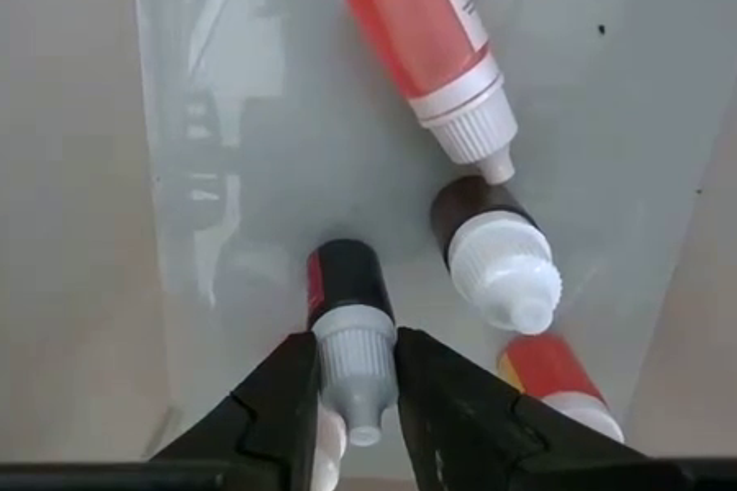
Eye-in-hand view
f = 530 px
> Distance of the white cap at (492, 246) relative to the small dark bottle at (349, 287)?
3cm
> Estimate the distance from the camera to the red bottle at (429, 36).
9cm
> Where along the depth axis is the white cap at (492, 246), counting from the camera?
9cm
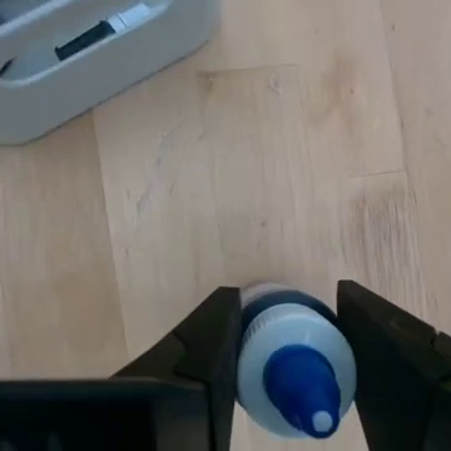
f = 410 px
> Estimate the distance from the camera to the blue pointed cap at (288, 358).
8cm
